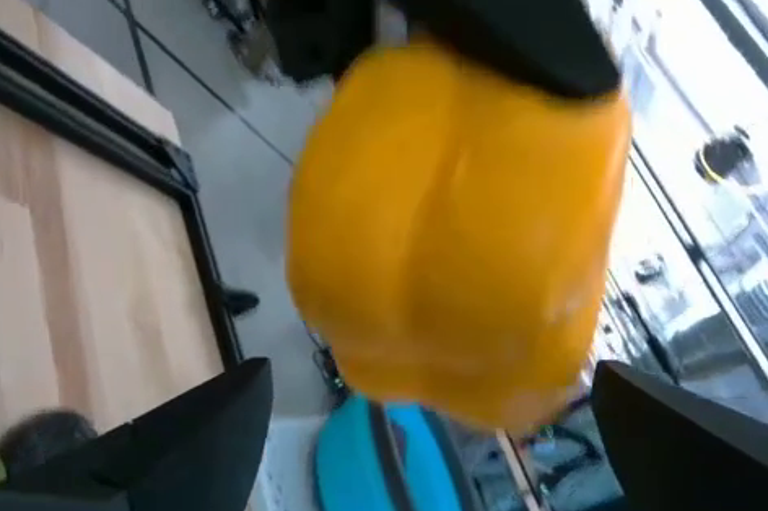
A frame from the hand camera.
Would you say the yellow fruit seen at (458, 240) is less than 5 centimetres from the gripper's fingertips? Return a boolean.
true
